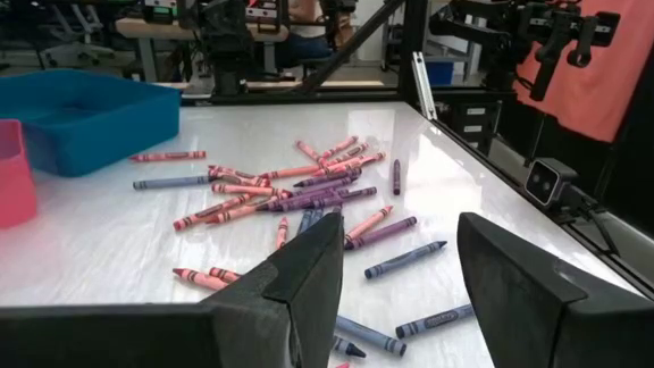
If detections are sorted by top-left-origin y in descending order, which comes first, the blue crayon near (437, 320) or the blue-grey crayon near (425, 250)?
The blue crayon.
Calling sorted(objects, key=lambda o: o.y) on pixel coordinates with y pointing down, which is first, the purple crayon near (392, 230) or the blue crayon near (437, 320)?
The purple crayon.
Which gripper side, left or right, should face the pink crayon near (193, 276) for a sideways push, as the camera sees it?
Left.
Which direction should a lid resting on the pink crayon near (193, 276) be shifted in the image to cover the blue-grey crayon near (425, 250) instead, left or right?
Right.
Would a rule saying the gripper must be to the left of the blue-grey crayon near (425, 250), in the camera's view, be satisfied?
Yes.
